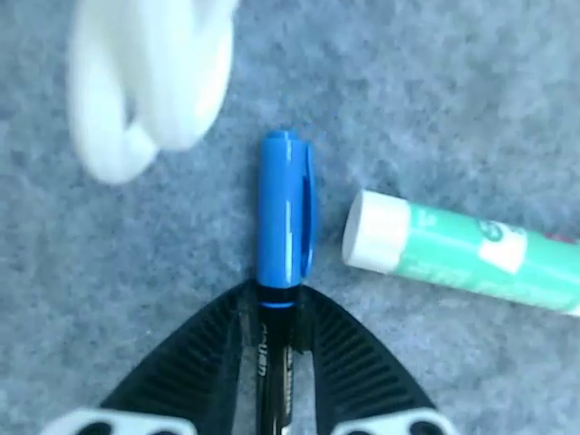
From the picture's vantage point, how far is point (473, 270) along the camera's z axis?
0.330 feet

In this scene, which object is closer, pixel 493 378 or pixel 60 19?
pixel 60 19

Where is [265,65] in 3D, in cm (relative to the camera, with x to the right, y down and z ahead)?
(-0.9, -4.0, 10.6)

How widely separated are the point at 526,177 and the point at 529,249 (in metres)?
0.022

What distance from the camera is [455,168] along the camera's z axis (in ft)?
0.367

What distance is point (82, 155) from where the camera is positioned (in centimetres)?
10.9

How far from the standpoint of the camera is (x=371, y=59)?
10.6cm

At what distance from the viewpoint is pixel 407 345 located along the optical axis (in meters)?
0.123

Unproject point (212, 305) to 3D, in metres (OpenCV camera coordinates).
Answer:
(-0.023, 0.023, 0.109)

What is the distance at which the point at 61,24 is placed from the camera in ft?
0.340

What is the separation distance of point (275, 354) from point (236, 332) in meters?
0.013

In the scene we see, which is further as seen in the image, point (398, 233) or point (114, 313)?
point (114, 313)

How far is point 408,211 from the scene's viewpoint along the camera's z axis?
103 mm

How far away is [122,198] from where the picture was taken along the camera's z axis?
113 mm

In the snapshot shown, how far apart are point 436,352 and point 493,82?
0.257ft

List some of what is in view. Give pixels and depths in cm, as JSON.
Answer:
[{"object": "blue-capped pen", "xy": [285, 213], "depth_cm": 10.8}, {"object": "green glue stick", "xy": [462, 257], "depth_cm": 10.0}]

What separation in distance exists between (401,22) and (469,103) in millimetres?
28
